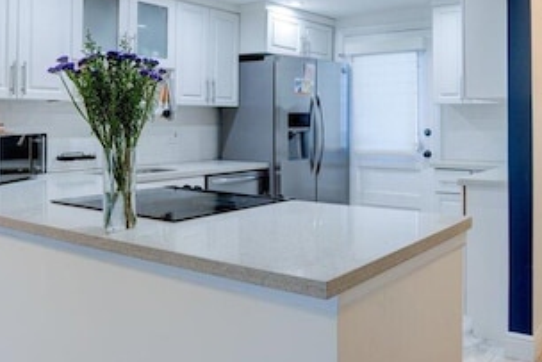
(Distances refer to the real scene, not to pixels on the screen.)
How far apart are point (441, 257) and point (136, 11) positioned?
3321mm

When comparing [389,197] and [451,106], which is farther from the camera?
[389,197]

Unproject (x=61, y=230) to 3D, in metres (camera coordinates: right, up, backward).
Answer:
(-0.63, -0.14, -1.93)

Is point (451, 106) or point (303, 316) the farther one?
point (451, 106)

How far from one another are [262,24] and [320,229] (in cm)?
333

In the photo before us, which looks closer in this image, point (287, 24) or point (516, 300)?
point (516, 300)

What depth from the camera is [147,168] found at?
4488 mm

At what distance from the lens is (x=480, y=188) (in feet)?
9.49

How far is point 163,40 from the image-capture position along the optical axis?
4.42 m

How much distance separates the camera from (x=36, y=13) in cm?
376

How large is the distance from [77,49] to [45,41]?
0.20 m

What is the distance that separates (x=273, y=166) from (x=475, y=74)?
216cm

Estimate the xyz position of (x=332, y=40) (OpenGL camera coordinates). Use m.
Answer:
(0.61, 1.39, -5.29)

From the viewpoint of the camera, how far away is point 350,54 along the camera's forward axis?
5205 millimetres

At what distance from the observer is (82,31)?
13.2 feet

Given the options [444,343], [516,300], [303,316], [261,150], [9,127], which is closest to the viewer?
[303,316]

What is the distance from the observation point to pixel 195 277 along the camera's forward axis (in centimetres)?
162

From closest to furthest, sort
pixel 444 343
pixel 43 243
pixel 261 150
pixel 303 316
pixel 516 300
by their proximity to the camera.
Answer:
pixel 303 316 < pixel 444 343 < pixel 43 243 < pixel 516 300 < pixel 261 150

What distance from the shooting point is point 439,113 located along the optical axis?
4.35 metres

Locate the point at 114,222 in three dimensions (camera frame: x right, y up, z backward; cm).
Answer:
(-46, -12, -186)

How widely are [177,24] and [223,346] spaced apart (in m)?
3.44

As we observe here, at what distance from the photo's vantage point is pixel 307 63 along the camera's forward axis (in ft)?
15.8

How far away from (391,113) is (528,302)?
2.64 m
